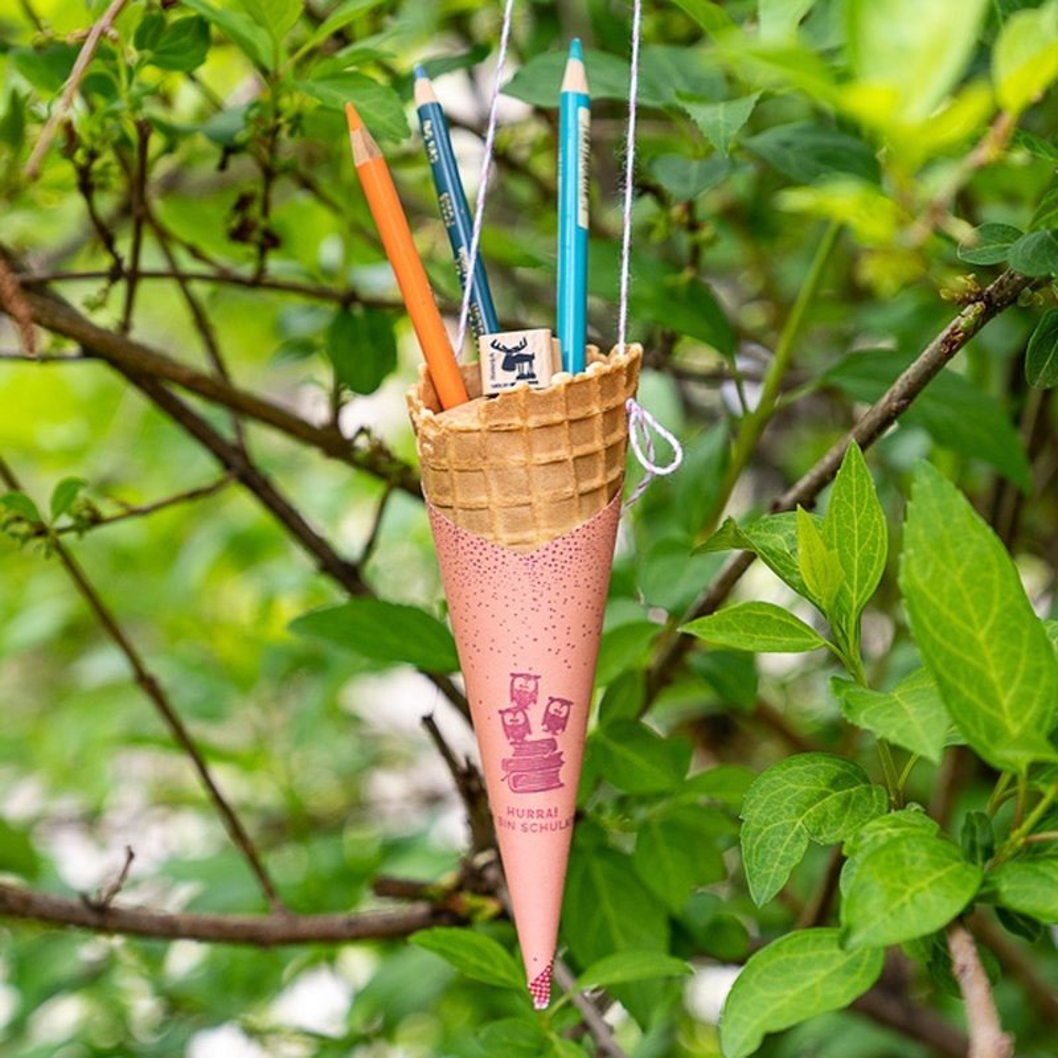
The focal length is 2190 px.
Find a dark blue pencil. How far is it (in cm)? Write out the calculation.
Location: (452, 204)
Edges: (418, 66), (487, 333)
Size in the image = sqrt((487 - 418)^2 + (333 - 66)^2) = 276 px
Physical size ≈ 6.7 cm
Depth = focal length * physical size / size in the image = 2190 * 6.7 / 276 = 53.2 cm
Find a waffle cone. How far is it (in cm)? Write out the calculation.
Location: (527, 451)
Edges: (423, 486), (624, 417)
Size in the image = sqrt((624 - 423)^2 + (486 - 417)^2) = 213 px
Physical size ≈ 4.9 cm
Depth = focal length * physical size / size in the image = 2190 * 4.9 / 213 = 50.4 cm
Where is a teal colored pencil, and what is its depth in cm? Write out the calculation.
Location: (573, 210)
Edges: (573, 372), (575, 39)
Size in the image = sqrt((575 - 573)^2 + (372 - 39)^2) = 333 px
Physical size ≈ 7.9 cm
Depth = focal length * physical size / size in the image = 2190 * 7.9 / 333 = 52.0 cm
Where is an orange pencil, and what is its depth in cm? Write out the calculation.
Location: (406, 262)
Edges: (348, 103), (456, 402)
Size in the image = sqrt((456 - 348)^2 + (402 - 103)^2) = 318 px
Physical size ≈ 7.5 cm
Depth = focal length * physical size / size in the image = 2190 * 7.5 / 318 = 51.7 cm
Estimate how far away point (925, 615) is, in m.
0.432
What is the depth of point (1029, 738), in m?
0.434
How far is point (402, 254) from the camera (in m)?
0.519
